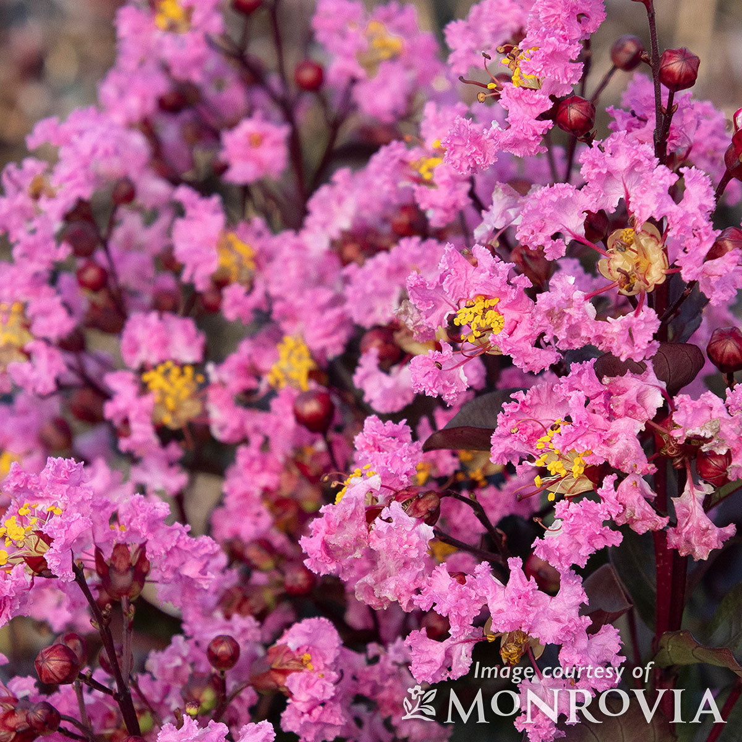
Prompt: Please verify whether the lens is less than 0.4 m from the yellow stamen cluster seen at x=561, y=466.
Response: Yes

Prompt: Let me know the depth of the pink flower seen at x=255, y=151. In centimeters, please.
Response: 35.4

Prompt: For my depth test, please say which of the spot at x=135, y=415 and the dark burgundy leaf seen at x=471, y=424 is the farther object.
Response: spot at x=135, y=415

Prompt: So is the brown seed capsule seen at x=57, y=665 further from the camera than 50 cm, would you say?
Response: No

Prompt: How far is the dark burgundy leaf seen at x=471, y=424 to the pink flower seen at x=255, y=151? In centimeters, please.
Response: 13.8

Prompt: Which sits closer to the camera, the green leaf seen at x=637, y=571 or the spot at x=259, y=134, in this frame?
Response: green leaf seen at x=637, y=571

